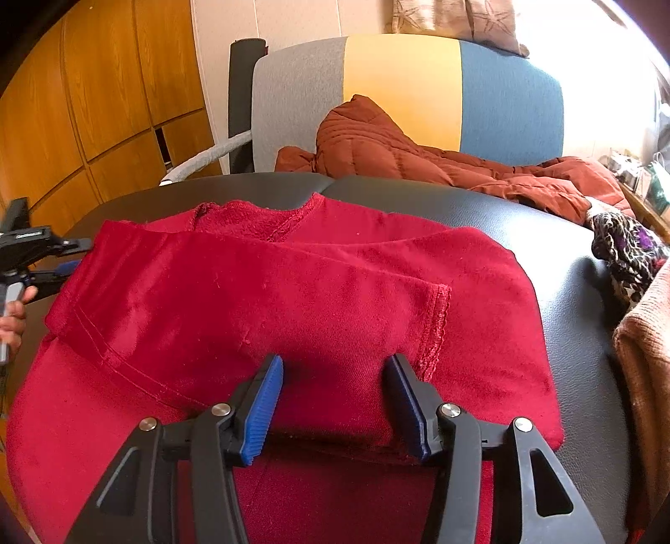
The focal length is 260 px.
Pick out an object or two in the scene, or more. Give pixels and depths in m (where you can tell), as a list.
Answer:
- patterned cloth [624, 250]
- folded red garment [292, 301]: 0.127 m
- tan knit [645, 356]
- rust jacket [398, 154]: 0.458 m
- black bench [586, 364]

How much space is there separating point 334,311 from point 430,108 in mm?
789

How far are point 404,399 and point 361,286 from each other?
0.062m

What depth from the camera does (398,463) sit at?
3.49 inches

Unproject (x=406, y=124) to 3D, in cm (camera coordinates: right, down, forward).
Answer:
(22.4, -51.6, 64.5)

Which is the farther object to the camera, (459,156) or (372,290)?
(459,156)

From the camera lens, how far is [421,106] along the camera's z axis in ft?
1.955

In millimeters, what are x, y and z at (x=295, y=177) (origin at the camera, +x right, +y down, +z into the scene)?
(-56, -168, 345)

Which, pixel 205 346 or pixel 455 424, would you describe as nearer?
pixel 455 424

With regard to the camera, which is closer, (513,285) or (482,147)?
(513,285)

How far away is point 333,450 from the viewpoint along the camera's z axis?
0.094m

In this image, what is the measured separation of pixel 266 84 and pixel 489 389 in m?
1.063

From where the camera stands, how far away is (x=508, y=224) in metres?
0.232

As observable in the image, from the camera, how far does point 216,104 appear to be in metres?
1.014

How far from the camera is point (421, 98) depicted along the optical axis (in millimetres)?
581

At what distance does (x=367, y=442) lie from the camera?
0.298 ft

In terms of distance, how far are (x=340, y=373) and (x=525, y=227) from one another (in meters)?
0.273

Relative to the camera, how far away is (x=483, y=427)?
0.215ft
